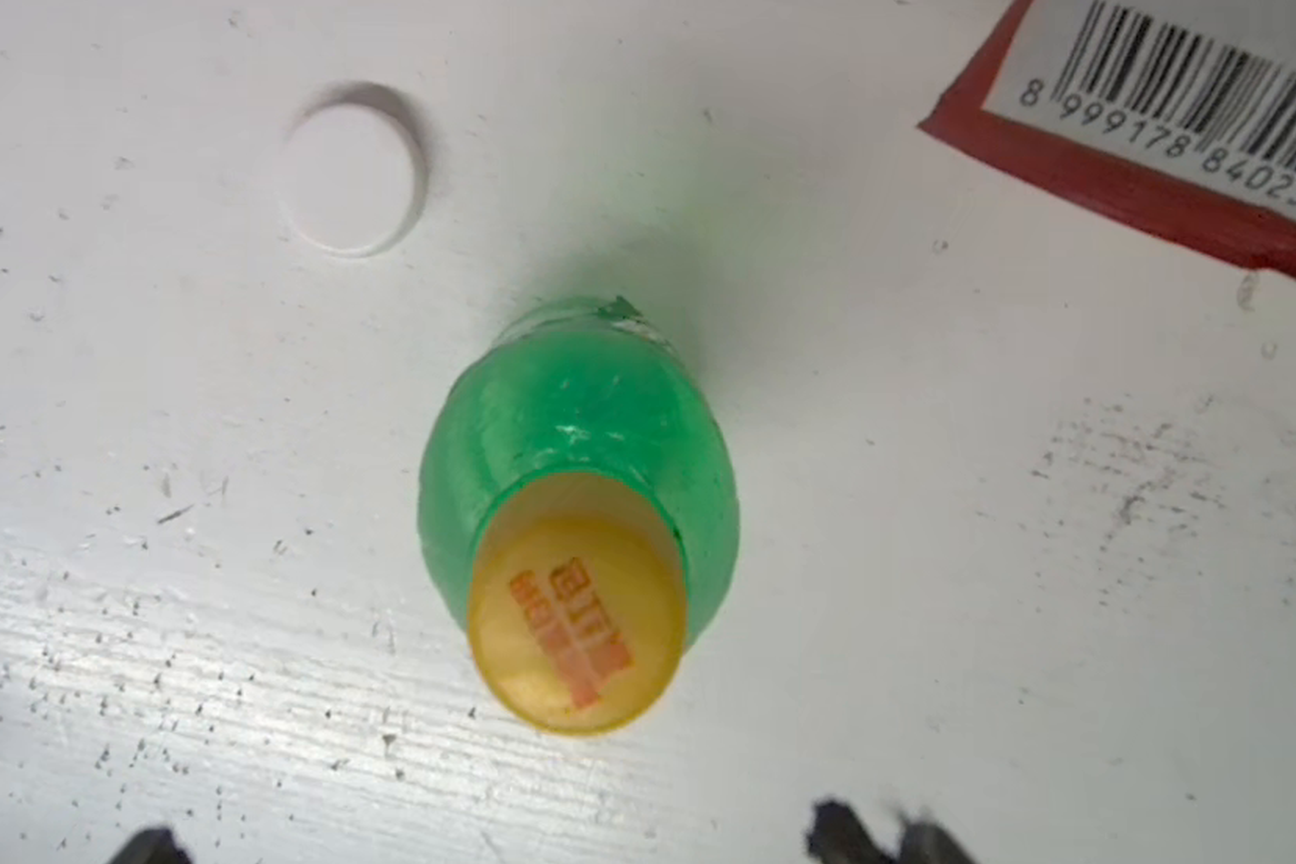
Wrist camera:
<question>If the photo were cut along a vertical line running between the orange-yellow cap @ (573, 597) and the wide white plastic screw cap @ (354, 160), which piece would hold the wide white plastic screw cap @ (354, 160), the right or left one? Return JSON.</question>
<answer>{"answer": "left"}</answer>
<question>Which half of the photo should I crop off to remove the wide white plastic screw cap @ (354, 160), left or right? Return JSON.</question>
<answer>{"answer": "left"}</answer>
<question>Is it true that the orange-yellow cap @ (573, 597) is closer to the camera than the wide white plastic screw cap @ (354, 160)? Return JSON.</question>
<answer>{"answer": "yes"}</answer>
